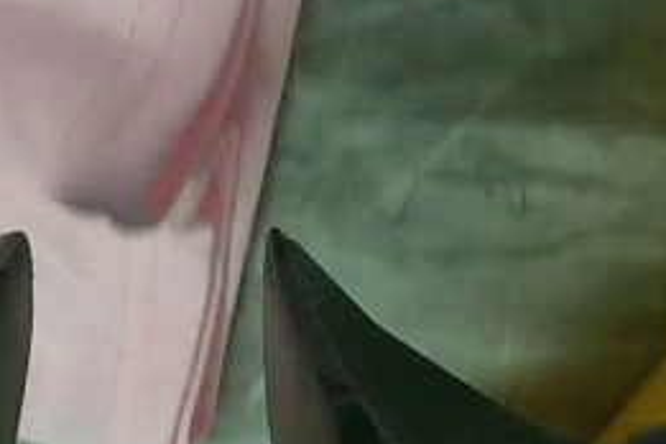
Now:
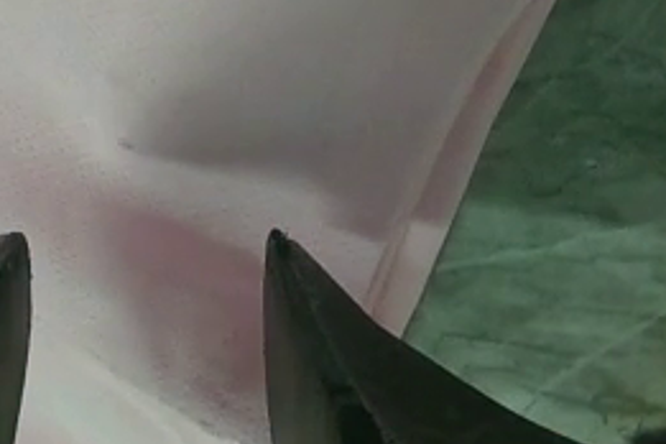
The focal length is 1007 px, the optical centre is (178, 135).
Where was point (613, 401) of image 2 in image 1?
[495, 168]
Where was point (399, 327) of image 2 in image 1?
[273, 109]
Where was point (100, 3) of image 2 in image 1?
out of view
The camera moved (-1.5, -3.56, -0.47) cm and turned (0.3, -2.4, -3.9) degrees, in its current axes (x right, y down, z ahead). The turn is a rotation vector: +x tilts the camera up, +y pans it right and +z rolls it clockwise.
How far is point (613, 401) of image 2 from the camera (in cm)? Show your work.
In image 1: (495, 168)
Lens distortion: small
With the camera's turn undone = (495, 168) rotated by (-0.3, 2.4, 3.9) degrees = (539, 197)
Disparity in y = 197 - 401 = -204 px
Pixels from centre = 197 - 135 = 62 px
Depth = (focal length * move down - pixels from centre * move ahead) / disparity = (1007 * (-3.56) - 62 * (-0.47)) / (-204) = (-3584.92 - (-29.14)) / (-204) = -3555.78 / (-204) = 17.4 cm
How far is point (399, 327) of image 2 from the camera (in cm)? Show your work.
In image 1: (273, 109)
Lens distortion: small
With the camera's turn undone = (273, 109) rotated by (-0.3, 2.4, 3.9) degrees = (317, 122)
Disparity in y = 122 - 327 = -205 px
Pixels from centre = 122 - 135 = -13 px
Depth = (focal length * move down - pixels from centre * move ahead) / disparity = (1007 * (-3.56) - (-13) * (-0.47)) / (-205) = (-3584.92 - 6.11) / (-205) = -3591.03 / (-205) = 17.5 cm
